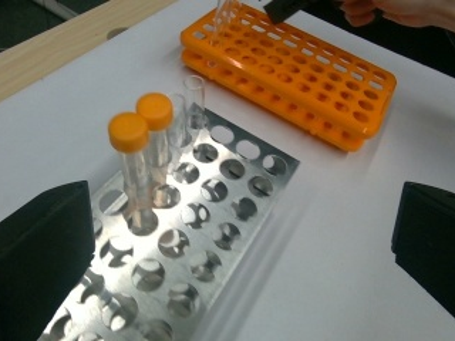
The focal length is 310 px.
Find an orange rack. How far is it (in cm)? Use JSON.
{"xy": [324, 88], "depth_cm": 35.0}
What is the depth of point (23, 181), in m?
0.275
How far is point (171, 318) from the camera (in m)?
0.163
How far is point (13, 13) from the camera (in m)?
1.493
